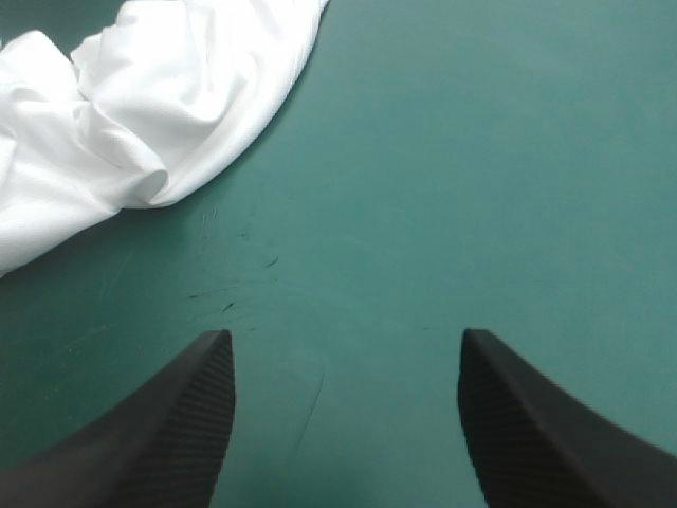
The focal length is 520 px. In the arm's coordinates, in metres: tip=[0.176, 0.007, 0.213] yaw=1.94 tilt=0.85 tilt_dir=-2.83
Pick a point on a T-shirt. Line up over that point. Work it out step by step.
T-shirt: pixel (128, 118)
Going straight down, the gripper lands at: (316, 437)
Offset right in the picture ≈ -0.101 m
Offset up in the picture ≈ 0.143 m
Picture right, in the arm's axes = (cos(yaw), sin(yaw)) = (cos(1.94), sin(1.94)) = (-0.361, 0.933)
Picture up, in the arm's axes = (-sin(yaw), cos(yaw)) = (-0.933, -0.361)
Move = offset right × picture right + offset up × picture up = -0.101 × (-0.361, 0.933) + 0.143 × (-0.933, -0.361) = (-0.097, -0.146) m
New position = tip + move = (0.176, 0.007) + (-0.097, -0.146) = (0.079, -0.139) m
Distance to move = √((-0.097)² + (-0.146)²) = 0.175 m
Already lined up (within 0.02 m)? 0.175 ≥ 0.02, so no
